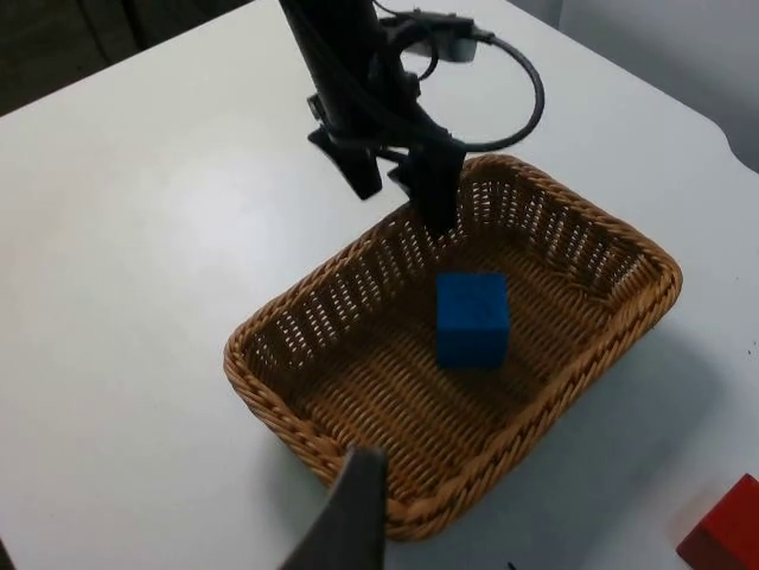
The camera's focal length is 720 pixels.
Should I tell someone to clear more table space for the blue cube at pixel [472, 299] than for the basket at pixel [333, 367]?
no
If the blue cube at pixel [472, 299] were set centered on the basket at pixel [333, 367], would some of the basket at pixel [333, 367] still show around it when seen from above?
yes
